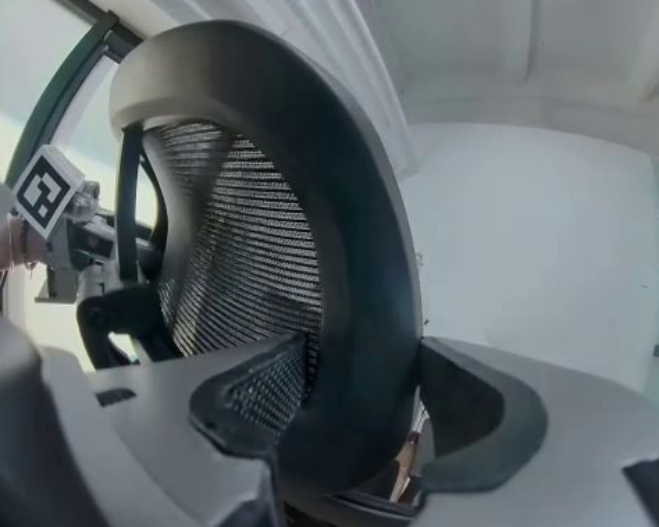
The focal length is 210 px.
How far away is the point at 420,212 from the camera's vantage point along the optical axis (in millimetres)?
1419

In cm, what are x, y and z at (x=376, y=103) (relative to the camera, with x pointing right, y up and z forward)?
(24.2, 91.8, 98.4)

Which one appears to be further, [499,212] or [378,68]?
[499,212]

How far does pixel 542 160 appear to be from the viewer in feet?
2.999

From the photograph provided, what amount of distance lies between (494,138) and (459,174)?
44.0cm

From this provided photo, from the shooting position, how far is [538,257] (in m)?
0.927

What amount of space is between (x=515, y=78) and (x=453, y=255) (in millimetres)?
1931

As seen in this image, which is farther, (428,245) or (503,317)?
(428,245)

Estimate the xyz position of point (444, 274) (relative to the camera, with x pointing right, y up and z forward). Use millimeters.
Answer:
(758, -87, 1271)

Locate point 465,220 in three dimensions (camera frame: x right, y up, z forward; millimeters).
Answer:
(922, 283, 1228)

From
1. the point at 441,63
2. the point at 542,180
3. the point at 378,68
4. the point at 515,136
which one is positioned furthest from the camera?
the point at 441,63

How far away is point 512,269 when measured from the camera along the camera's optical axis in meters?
1.023

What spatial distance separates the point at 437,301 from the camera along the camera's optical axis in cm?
127.5

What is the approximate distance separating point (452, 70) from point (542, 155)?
1347 millimetres

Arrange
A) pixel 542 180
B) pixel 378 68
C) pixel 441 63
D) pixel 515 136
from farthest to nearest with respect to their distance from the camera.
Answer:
pixel 441 63, pixel 515 136, pixel 542 180, pixel 378 68

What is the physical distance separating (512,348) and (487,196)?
3.362ft

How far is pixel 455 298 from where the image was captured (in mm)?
1210

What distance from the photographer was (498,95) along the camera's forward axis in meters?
1.195

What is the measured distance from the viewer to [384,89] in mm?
812

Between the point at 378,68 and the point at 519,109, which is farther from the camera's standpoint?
the point at 519,109

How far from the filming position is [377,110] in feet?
3.422

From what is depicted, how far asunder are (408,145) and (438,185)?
15.66 inches

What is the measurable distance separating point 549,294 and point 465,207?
0.805 meters
